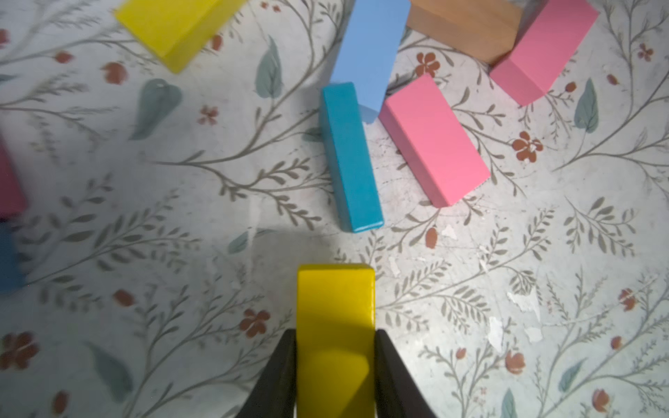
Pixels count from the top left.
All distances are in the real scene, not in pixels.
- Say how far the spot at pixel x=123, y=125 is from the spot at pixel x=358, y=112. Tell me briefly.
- I'd say 117 mm.
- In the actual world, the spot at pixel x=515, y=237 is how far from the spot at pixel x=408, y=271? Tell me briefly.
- About 67 mm.
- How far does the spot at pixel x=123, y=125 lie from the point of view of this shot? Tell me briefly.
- 117 mm from the camera.
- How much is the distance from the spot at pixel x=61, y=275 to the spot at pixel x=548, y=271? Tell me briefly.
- 255 mm or so.
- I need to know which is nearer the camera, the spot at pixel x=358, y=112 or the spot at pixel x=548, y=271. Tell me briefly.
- Pretty sure it's the spot at pixel x=358, y=112.
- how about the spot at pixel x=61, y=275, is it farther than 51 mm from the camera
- Yes.
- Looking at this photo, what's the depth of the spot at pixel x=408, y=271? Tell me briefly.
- Close to 128 mm.
